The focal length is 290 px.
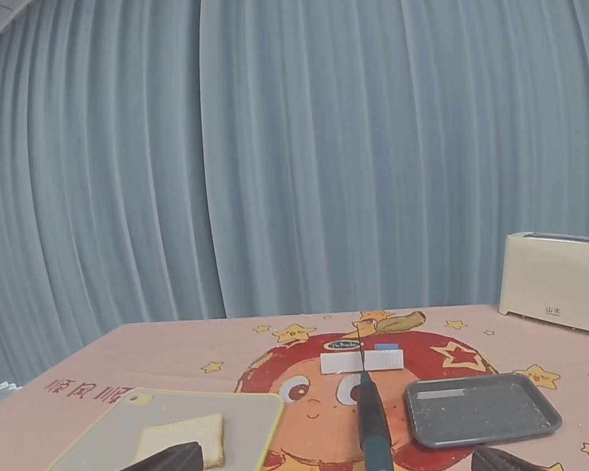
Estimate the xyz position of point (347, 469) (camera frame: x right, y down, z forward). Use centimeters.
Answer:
(4.0, 19.9, 19.2)

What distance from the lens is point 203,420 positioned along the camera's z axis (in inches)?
10.82

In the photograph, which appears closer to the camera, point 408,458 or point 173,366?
point 408,458

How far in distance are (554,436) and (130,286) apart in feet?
5.194

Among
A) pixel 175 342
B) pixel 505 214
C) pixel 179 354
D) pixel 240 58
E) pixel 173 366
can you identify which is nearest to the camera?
pixel 173 366

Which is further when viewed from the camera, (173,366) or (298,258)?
(298,258)

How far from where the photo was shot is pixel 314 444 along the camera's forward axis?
0.230 m

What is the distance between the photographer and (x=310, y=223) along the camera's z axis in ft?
3.623

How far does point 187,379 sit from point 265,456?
22.2 centimetres

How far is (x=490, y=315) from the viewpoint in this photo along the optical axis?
46.6 cm

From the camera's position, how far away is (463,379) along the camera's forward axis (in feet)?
0.885

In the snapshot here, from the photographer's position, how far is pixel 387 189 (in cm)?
102.7

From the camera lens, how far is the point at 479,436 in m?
0.185

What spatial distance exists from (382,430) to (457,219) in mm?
1008

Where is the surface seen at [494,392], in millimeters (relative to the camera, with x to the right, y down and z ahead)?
(225, 169, 242)

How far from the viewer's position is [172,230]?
1214mm

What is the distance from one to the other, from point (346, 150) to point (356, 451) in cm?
99.1

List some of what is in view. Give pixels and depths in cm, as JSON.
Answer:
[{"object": "dark grey tray", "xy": [482, 410], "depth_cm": 22.0}, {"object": "cream toaster", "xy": [565, 282], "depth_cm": 35.0}, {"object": "teal handle", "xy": [378, 440], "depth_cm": 16.1}]
